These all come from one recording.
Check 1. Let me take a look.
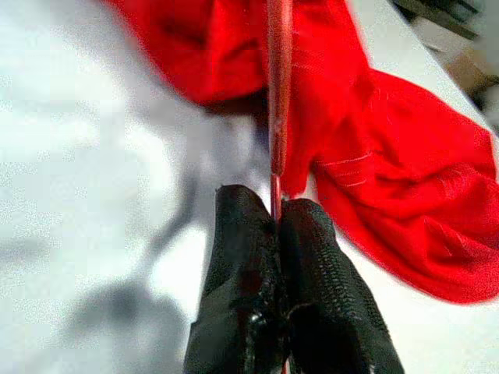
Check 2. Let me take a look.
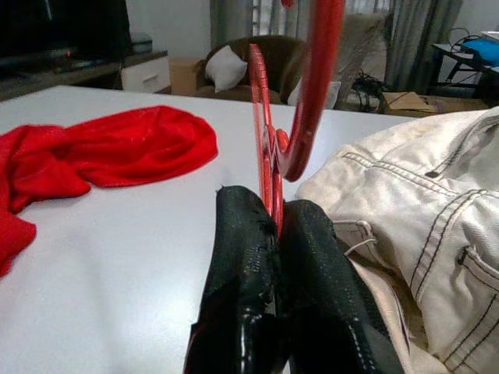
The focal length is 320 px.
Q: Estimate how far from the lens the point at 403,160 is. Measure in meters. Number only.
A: 0.254
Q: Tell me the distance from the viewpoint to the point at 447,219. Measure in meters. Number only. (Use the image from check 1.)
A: 0.220
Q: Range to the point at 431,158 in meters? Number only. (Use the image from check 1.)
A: 0.244
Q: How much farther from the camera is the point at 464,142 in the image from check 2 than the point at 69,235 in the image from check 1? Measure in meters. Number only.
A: 0.123
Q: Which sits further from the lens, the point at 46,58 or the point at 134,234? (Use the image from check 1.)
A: point at 46,58
